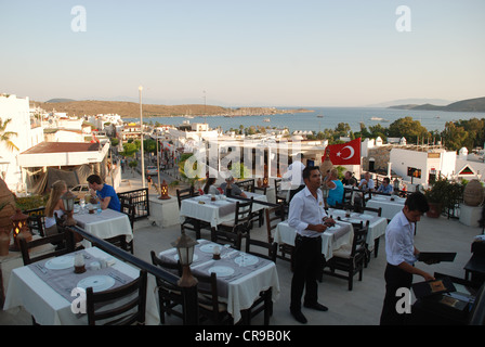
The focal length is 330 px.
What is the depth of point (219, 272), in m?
3.684
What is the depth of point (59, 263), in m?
3.693
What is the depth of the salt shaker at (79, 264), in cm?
349.6
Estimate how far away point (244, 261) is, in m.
4.004
